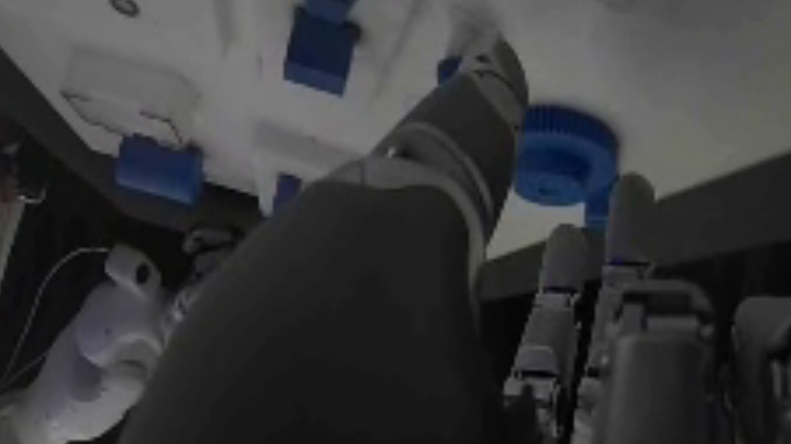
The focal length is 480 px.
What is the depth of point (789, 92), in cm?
14.7
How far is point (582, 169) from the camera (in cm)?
21.0
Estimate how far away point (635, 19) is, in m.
0.138
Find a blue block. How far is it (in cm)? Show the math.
Position in the image: (320, 54)
Opposite edges: (287, 44), (352, 60)
Span in the image = √((352 - 287)² + (60 - 44)²) = 67 px
True span ≈ 2.2 cm
Distance from the camera = focal length · true span / span in the image = 480 · 2.2 / 67 = 15.8 cm
